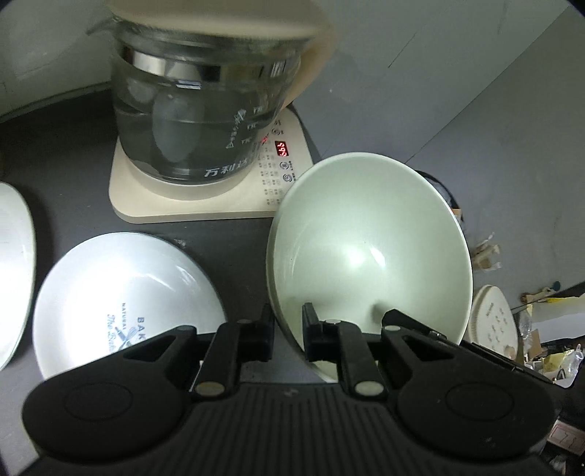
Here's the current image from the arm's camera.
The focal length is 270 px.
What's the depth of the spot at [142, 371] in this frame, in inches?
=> 2.4 inches or so.
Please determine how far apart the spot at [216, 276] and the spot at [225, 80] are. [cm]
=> I'd say 17.0 centimeters.
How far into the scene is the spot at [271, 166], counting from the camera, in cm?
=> 28.4 centimeters.
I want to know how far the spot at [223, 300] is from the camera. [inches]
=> Looks like 9.5 inches.
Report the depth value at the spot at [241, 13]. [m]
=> The depth is 0.106 meters.
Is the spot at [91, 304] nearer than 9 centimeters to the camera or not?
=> No
